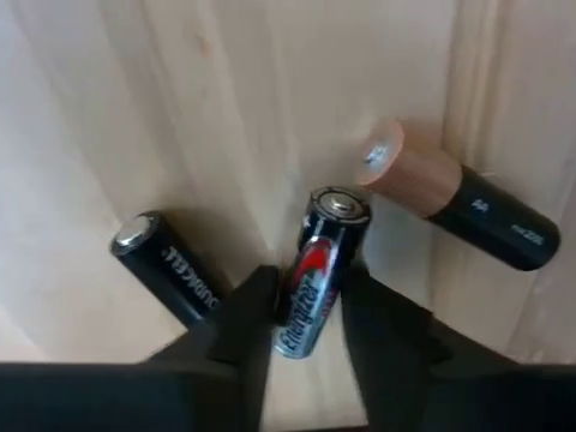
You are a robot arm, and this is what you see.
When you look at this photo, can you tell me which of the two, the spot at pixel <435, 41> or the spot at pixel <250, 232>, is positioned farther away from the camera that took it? The spot at pixel <250, 232>
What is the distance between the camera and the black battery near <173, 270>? 8.6 cm
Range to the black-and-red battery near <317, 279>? 8.7 cm
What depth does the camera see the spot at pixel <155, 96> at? 7.1 cm
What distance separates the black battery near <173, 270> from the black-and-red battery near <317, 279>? 3.2 cm
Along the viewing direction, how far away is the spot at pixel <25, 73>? 6.8 cm
